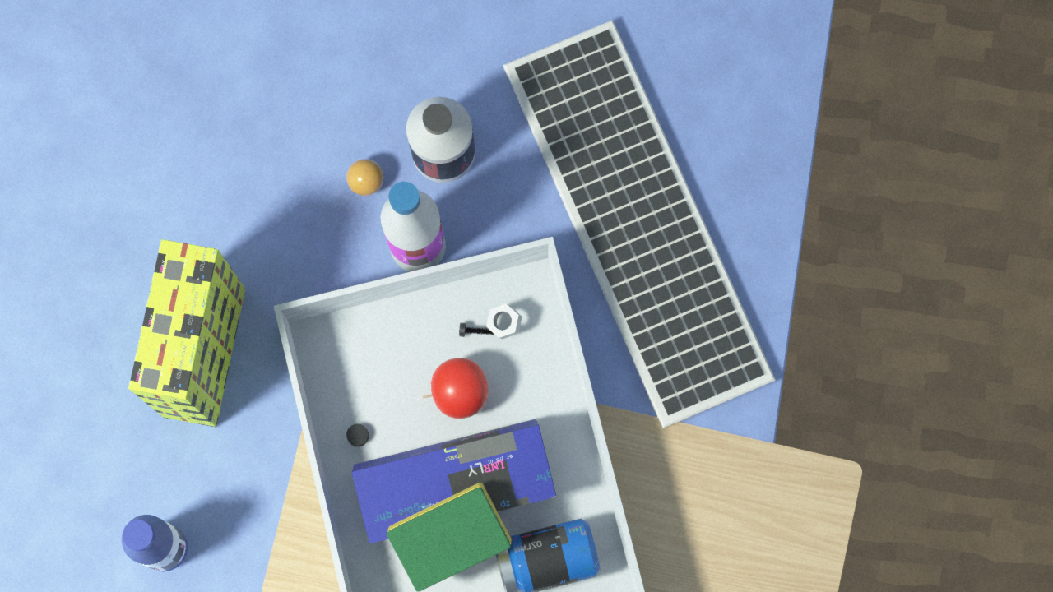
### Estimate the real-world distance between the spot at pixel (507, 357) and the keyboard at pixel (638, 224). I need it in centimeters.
Close to 20 centimetres.

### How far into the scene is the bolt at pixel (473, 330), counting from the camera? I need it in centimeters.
I'd estimate 245 centimetres.

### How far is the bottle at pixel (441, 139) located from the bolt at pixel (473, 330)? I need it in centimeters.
It's about 21 centimetres.

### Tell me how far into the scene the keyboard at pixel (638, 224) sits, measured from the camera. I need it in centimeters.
Around 247 centimetres.

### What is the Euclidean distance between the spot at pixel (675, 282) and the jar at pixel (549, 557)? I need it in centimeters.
Somewhere around 33 centimetres.

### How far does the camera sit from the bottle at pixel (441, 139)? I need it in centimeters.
238 centimetres or so.

